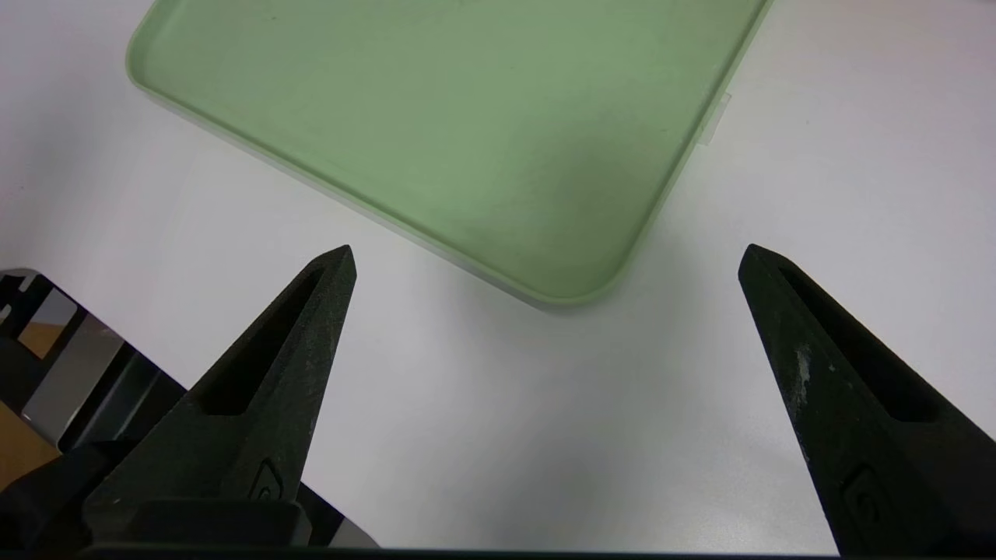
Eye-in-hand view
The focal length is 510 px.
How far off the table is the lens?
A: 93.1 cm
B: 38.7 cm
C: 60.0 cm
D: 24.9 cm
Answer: D
